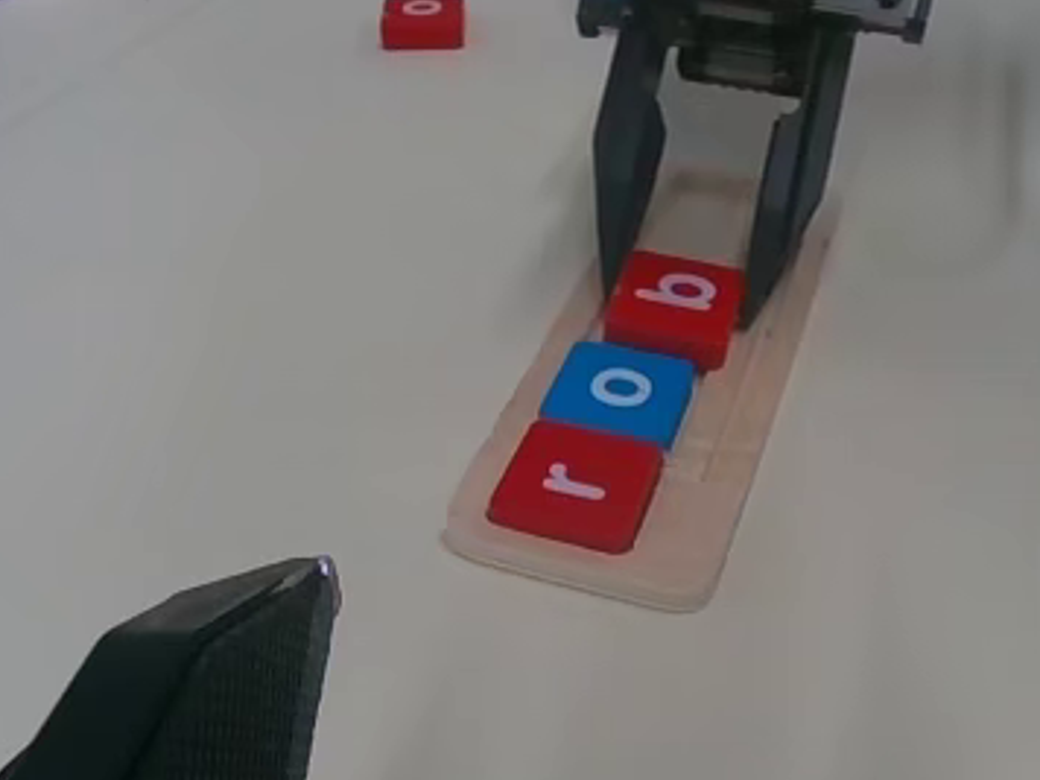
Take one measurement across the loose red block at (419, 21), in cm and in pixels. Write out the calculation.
Physical span ≈ 2.7 cm
Edges: (381, 21), (465, 21)
Span in pixels = 465 - 381 = 84 px
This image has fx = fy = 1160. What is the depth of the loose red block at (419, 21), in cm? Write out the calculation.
Distance from the camera = focal length * physical span / span in pixels = 1160 * 2.7 / 84 = 37.3 cm
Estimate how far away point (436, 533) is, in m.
0.22
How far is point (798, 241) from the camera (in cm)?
28.0
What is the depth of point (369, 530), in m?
0.22
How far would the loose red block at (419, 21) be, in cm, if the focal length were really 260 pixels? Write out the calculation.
Distance from the camera = focal length * physical span / span in pixels = 260 * 2.7 / 84 = 8.4 cm
